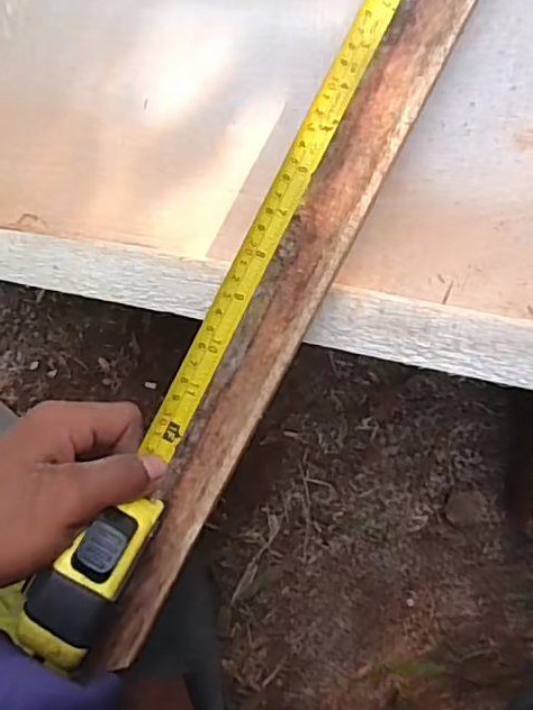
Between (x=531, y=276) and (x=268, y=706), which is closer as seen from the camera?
(x=531, y=276)

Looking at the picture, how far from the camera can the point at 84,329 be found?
53.0cm

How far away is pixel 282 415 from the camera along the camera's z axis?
0.534m

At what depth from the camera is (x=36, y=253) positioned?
1.441 feet

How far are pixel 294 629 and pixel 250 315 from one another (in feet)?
0.983

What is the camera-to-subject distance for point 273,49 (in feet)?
1.469

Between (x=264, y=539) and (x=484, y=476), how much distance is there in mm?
180

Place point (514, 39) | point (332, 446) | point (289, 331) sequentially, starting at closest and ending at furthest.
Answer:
point (289, 331) → point (514, 39) → point (332, 446)

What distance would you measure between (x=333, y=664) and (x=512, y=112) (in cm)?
44.0

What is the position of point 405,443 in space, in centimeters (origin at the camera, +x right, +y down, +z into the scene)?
(10.7, 6.7, 53.5)

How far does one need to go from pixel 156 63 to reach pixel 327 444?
320 mm

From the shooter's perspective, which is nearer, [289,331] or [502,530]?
[289,331]

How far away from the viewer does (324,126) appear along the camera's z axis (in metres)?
0.348

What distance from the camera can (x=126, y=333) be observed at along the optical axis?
52.5 cm

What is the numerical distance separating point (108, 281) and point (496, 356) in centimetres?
25.0

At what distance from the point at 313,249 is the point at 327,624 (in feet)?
1.074

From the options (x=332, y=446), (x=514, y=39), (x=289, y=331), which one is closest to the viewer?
(x=289, y=331)

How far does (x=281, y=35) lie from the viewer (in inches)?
17.53

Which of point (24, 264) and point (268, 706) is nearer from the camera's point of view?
point (24, 264)

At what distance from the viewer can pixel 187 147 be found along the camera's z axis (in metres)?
0.469

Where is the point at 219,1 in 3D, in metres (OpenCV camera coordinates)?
(-0.034, -0.253, 0.450)

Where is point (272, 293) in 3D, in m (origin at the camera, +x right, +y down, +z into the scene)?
(0.003, -0.037, 0.384)

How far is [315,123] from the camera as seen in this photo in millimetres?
347
